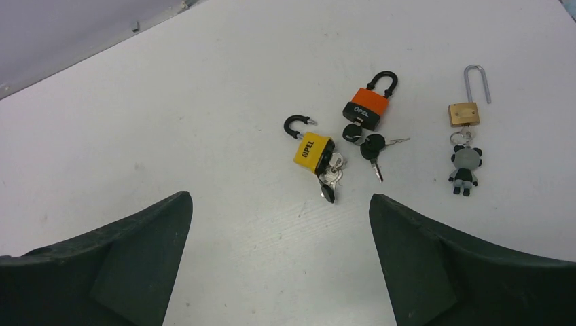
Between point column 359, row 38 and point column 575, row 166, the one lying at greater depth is point column 359, row 38.
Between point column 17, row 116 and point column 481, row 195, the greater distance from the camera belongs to point column 17, row 116.
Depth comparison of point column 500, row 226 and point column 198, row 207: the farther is point column 198, row 207.
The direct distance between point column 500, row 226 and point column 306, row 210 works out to 21.7 centimeters.
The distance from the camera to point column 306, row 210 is 37.9 centimeters.
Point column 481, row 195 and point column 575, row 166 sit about 9.8 centimeters from each other.
